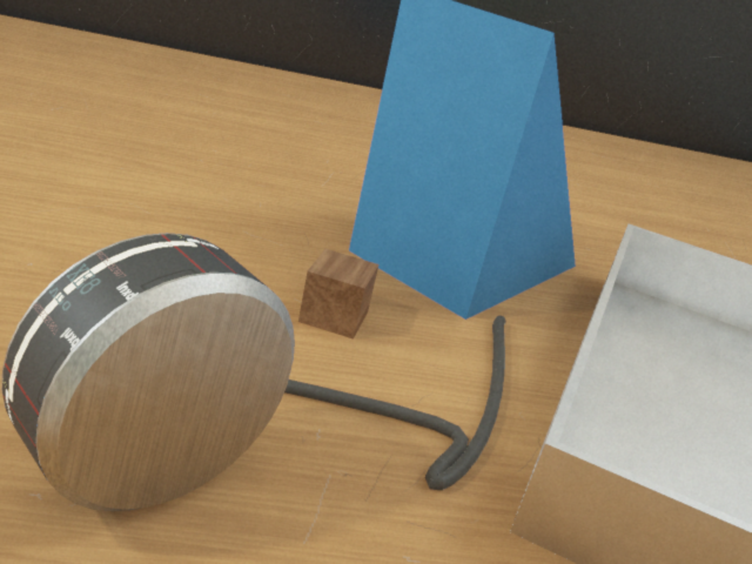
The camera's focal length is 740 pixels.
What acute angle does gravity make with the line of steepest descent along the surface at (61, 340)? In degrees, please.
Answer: Approx. 37 degrees
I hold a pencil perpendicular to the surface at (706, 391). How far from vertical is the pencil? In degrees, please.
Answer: Approx. 0 degrees
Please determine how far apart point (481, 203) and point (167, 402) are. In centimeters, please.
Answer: Approx. 20 centimetres
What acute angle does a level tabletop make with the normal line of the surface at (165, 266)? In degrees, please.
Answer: Approx. 84 degrees
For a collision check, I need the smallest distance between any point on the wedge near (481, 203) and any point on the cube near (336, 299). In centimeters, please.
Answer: Approx. 4 centimetres
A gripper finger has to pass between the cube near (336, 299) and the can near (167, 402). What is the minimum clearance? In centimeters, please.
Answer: Approx. 8 centimetres
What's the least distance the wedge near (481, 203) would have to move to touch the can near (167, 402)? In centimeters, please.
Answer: Approx. 15 centimetres
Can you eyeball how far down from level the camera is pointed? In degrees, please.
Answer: Approx. 27 degrees
